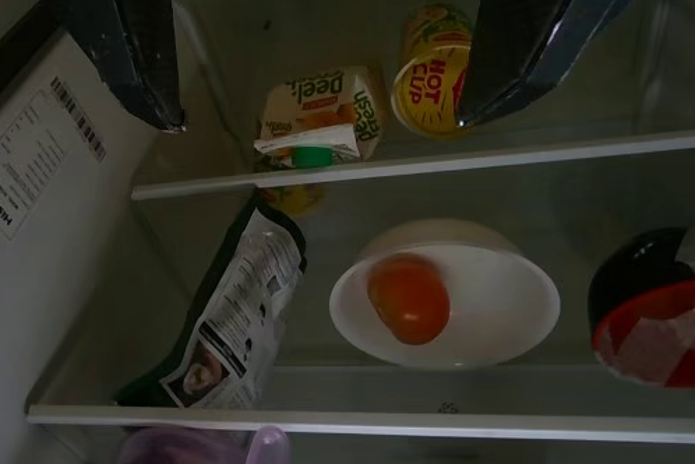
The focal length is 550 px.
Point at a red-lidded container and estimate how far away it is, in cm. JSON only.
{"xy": [658, 323], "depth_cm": 41.2}
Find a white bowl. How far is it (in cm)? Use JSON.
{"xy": [483, 309], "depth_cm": 43.8}
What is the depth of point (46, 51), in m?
0.388
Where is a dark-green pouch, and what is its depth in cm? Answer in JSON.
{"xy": [230, 323], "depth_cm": 36.9}
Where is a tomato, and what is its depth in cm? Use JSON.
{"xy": [408, 301], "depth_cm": 41.9}
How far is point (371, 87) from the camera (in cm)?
46.3
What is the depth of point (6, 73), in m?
0.356
